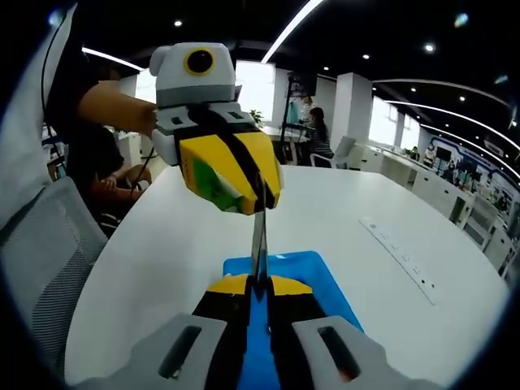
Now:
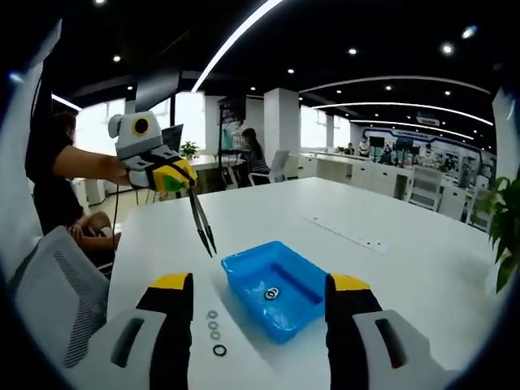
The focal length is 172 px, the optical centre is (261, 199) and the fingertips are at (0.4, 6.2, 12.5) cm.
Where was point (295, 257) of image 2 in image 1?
[333, 285]
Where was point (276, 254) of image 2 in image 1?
[309, 270]
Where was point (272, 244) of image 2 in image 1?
[308, 255]
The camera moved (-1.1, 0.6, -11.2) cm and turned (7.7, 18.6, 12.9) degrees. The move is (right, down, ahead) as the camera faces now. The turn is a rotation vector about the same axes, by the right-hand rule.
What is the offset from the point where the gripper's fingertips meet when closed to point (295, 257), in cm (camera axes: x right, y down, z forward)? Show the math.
Same point in image 1: (333, 285)
Lens distortion: too large to triangulate
Estimated depth ≈ 28.6 cm
Right of the camera ≈ 6.0 cm
Down from the camera ≈ 10.2 cm
From the fingertips = (right, down, depth) − fingertips = (6.0, 10.2, 28.6) − (0.4, 6.2, 12.5) = (5.6, 4.0, 16.1) cm
Would closing now pinch that exact spot? no
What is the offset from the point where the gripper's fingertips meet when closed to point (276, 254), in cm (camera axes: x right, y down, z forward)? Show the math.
Same point in image 1: (309, 270)
Lens distortion: small
Corrected for the turn = (309, 270) rotated by (-7.7, -18.6, -12.9) degrees = (271, 287)
Parallax in y = 287 − 254 = 33 px
Pixels from centre = 287 − 199 = 88 px
Depth = (focal length × move down − pixels from centre × move ahead) / parallax = (172 × 0.6 − 88 × (-11.2)) / 33 = (103.2 − (-985.6)) / 33 = 1088.8 / 33 = 33.0 cm
Right of the camera ≈ 3.1 cm
Down from the camera ≈ 11.2 cm
From the fingertips = (right, down, depth) − fingertips = (3.1, 11.2, 33.0) − (0.4, 6.2, 12.5) = (2.7, 5.0, 20.5) cm
Would closing now pinch that exact spot? no
